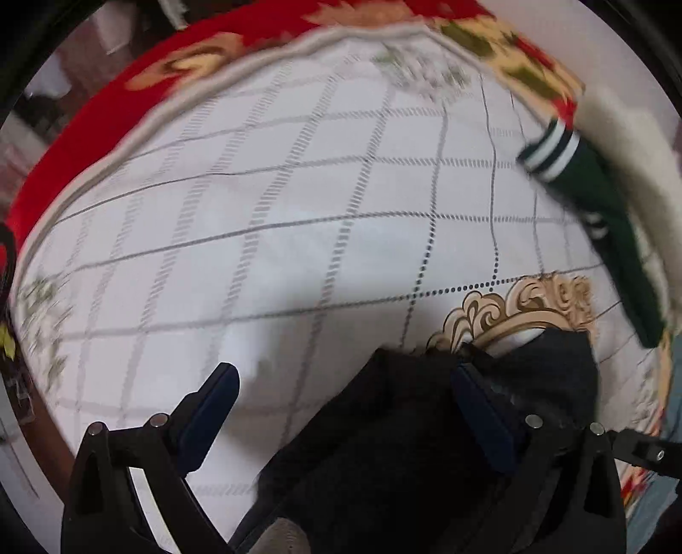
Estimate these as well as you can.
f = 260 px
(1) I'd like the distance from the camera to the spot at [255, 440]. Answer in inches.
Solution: About 4.8 inches.
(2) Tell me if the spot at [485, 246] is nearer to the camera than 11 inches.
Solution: Yes
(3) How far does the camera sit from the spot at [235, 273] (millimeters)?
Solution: It's roughly 142 millimeters from the lens.
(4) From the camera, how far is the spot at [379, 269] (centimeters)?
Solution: 15.1 centimeters or so.
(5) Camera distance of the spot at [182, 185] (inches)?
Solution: Roughly 6.0 inches.
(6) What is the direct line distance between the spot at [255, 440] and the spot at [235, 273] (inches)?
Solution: I get 3.8 inches.
